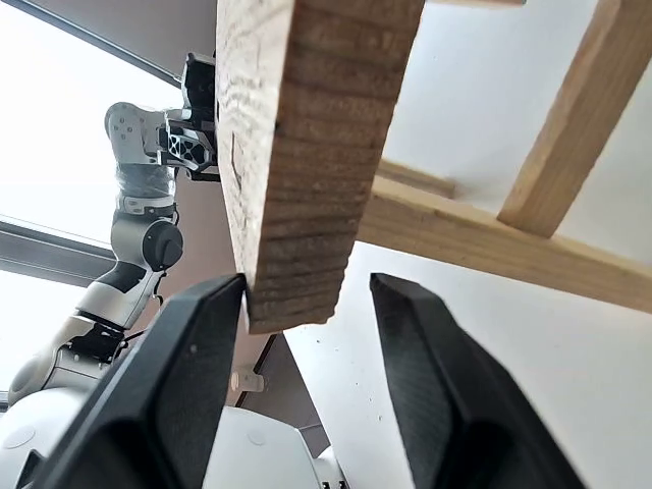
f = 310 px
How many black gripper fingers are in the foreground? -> There are two black gripper fingers in the foreground.
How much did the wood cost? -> Can't tell from the photo.
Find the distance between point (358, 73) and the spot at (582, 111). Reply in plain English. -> It's about 8.9 centimetres.
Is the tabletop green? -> No, the tabletop is white.
